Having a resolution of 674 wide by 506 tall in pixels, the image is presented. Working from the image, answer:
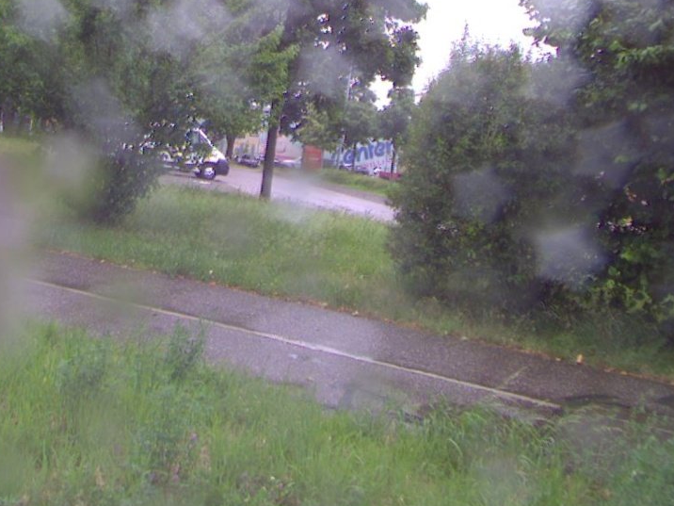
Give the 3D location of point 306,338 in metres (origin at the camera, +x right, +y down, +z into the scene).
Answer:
(-0.29, 0.70, 8.10)

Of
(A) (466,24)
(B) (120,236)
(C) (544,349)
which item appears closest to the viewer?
(C) (544,349)

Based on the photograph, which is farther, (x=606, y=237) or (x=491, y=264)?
(x=606, y=237)

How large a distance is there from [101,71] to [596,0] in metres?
6.71

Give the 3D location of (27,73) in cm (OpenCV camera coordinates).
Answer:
(-393, -220, 1129)

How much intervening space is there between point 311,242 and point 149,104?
3.04m

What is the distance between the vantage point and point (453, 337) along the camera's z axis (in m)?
9.19

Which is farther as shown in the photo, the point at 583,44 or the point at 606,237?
the point at 606,237

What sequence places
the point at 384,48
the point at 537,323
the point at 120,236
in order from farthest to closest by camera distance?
1. the point at 384,48
2. the point at 120,236
3. the point at 537,323

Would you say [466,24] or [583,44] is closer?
[583,44]

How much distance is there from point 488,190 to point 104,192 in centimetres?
582

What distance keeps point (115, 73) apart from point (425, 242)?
14.6ft

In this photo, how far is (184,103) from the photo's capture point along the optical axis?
1329 centimetres

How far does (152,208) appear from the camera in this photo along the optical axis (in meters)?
15.9

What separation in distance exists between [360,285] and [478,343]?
2221 mm

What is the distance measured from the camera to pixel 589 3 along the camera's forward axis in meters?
9.17

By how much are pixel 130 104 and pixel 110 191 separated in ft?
4.79

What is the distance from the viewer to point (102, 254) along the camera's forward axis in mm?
10812

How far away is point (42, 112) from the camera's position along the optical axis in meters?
12.4

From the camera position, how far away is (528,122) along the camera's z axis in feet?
31.8

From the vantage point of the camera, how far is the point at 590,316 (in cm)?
1105

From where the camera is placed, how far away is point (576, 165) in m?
9.56

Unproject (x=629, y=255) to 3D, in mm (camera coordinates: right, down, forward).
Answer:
(2707, -2, 9487)
